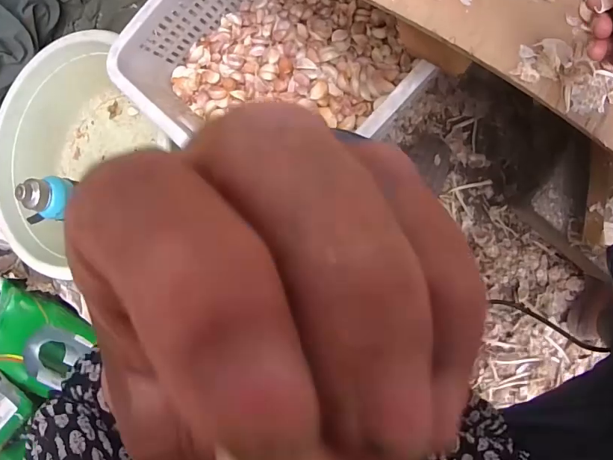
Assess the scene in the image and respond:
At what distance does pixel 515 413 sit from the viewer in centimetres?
40.7

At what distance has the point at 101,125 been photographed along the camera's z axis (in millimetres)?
982

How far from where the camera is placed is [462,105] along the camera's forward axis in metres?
0.78

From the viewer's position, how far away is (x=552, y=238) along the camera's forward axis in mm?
722

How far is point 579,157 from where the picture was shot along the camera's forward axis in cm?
54.3

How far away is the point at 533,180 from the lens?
2.391 feet

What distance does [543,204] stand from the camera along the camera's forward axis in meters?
0.57

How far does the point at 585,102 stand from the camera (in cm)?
34.0

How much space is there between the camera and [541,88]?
0.35 m
